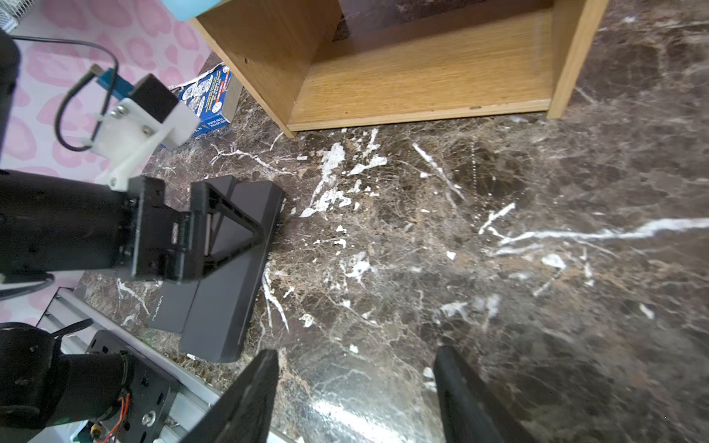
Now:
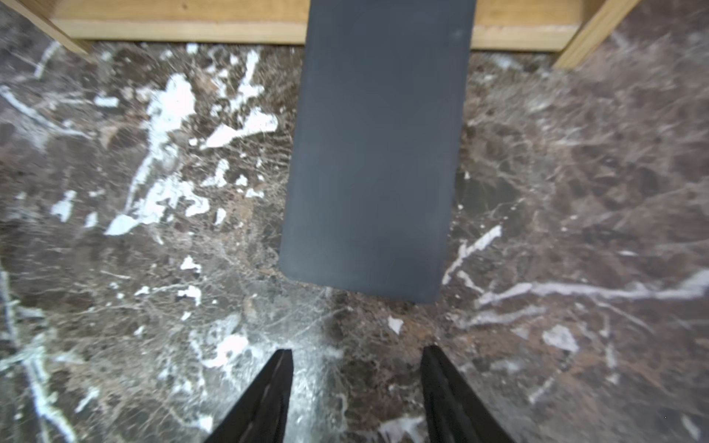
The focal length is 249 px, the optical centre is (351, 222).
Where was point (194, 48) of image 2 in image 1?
[345, 130]
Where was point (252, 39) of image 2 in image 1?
[374, 123]
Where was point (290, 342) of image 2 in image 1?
[392, 264]
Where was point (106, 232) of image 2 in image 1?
[300, 215]
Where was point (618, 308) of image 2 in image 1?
[592, 243]
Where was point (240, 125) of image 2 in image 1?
[367, 163]
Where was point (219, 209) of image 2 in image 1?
[356, 203]
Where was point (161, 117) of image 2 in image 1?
[328, 162]
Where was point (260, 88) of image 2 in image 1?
[378, 145]
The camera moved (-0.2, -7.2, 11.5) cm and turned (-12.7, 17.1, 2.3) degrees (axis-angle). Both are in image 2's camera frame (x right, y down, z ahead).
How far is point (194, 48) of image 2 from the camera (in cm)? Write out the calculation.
In image 1: (345, 130)
Lens distortion: small, but non-square pixels can throw off triangulation
Estimated depth ≈ 16.6 cm
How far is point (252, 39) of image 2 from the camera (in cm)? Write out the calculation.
In image 1: (374, 123)
Lens distortion: small, but non-square pixels can throw off triangulation
Estimated depth ≈ 14.6 cm
